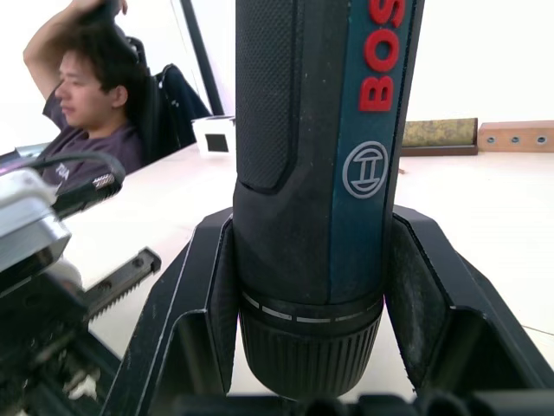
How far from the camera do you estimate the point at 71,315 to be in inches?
5.52

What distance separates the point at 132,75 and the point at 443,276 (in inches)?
40.62

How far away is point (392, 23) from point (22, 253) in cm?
10.1

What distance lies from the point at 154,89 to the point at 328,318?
98.3 cm

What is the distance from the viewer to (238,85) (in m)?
0.068

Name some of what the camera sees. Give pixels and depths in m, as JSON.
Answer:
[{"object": "seated person", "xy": [92, 95], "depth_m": 0.887}]

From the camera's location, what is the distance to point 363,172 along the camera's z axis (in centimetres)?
6.5

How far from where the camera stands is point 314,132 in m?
0.061

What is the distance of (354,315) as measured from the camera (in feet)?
0.245

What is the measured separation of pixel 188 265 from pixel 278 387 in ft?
0.139

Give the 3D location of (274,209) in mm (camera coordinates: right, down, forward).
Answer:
(-1, 0, 68)

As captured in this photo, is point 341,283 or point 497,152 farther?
point 497,152

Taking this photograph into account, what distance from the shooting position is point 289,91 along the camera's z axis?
2.39 inches

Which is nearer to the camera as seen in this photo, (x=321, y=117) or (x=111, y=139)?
(x=321, y=117)

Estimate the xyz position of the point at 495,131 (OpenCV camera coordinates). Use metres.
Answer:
(0.290, -0.102, 0.454)

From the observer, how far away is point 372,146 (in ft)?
0.210

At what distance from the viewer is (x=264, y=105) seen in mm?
64

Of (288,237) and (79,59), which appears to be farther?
(79,59)
